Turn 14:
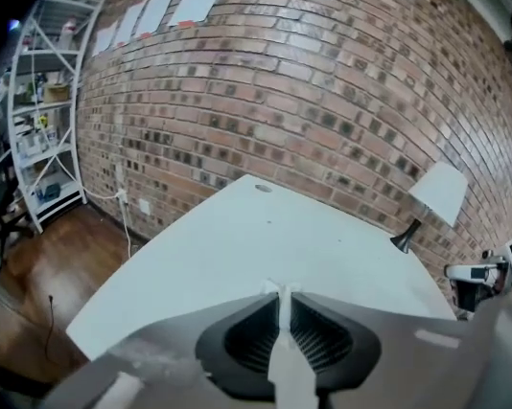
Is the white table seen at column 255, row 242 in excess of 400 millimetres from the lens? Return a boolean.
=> False
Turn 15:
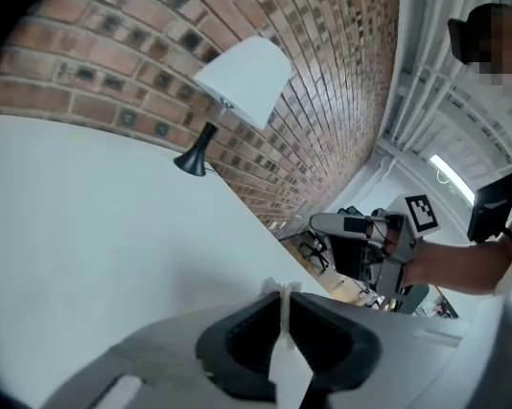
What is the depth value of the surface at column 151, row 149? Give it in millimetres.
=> About 350 millimetres from the camera.
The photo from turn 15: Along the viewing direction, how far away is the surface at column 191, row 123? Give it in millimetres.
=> I'd say 423 millimetres.
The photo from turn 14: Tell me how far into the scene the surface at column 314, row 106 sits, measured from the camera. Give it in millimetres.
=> Roughly 427 millimetres.
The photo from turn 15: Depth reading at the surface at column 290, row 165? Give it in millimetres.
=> It's roughly 924 millimetres from the lens.
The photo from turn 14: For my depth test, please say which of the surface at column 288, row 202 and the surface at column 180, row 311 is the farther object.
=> It's the surface at column 288, row 202.
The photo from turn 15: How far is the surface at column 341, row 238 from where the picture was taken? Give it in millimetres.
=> Looks like 192 millimetres.
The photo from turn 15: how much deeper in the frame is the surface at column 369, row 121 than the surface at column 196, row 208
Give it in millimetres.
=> 949 millimetres, approximately.
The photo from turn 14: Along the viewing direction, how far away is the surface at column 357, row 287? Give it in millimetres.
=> The surface at column 357, row 287 sits about 200 millimetres away.
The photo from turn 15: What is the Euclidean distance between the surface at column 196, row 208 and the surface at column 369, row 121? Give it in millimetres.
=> My estimate is 1918 millimetres.
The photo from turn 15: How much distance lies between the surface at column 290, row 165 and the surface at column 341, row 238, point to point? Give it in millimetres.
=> Around 801 millimetres.
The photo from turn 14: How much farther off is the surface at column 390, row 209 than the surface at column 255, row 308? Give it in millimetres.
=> That's about 387 millimetres.
